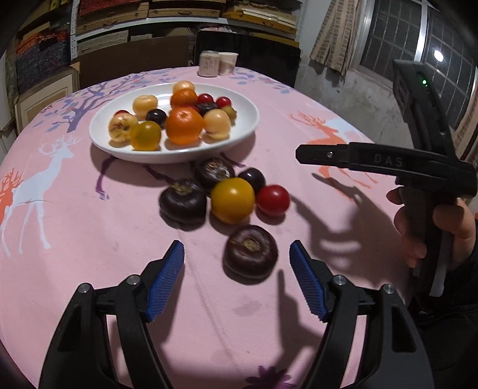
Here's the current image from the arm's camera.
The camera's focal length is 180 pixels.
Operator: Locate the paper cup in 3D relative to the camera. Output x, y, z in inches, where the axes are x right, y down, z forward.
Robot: -1.1, -18.0, 19.2
